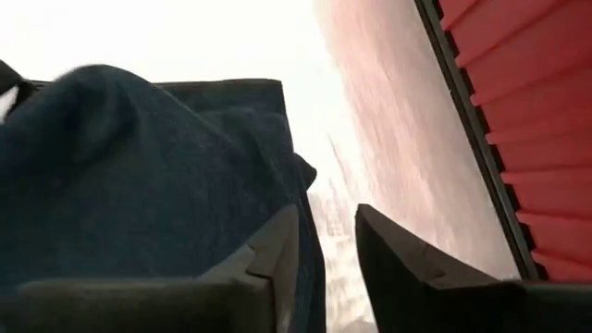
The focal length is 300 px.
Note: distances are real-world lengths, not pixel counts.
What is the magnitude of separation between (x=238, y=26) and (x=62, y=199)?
0.19 meters

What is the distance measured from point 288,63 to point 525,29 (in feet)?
0.54

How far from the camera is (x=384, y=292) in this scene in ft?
0.23

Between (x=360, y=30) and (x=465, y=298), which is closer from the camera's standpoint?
(x=465, y=298)

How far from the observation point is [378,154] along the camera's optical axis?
24.9 centimetres

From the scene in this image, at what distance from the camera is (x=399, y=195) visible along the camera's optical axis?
0.805ft

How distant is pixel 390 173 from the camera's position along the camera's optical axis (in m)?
0.25

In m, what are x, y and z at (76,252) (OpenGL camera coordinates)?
(-0.146, -0.056, -0.197)

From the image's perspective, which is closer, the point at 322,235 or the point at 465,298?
the point at 465,298

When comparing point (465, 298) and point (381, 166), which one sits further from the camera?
point (381, 166)

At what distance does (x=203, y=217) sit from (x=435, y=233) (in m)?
0.18

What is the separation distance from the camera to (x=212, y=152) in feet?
0.72

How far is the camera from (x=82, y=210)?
20.4 centimetres

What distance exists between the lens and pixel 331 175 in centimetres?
24.5

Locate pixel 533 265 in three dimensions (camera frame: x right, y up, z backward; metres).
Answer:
(0.185, -0.077, -0.232)

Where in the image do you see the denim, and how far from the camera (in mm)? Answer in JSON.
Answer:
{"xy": [139, 176], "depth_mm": 214}

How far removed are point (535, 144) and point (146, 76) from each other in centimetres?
29.6

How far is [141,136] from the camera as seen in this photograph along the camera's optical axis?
0.21m
